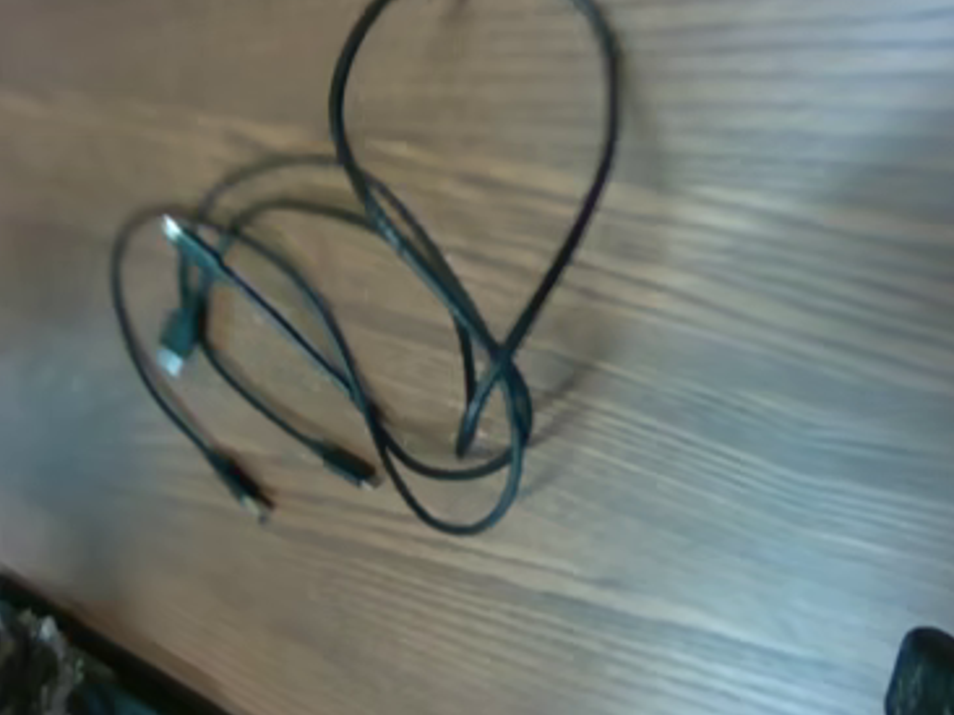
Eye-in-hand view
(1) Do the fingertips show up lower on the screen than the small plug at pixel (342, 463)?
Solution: Yes
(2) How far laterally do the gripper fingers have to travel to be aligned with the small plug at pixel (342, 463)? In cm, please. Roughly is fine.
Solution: Left 7 centimetres
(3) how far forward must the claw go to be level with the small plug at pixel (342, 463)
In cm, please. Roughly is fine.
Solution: 28 centimetres
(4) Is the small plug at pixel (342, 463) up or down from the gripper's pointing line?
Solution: Down
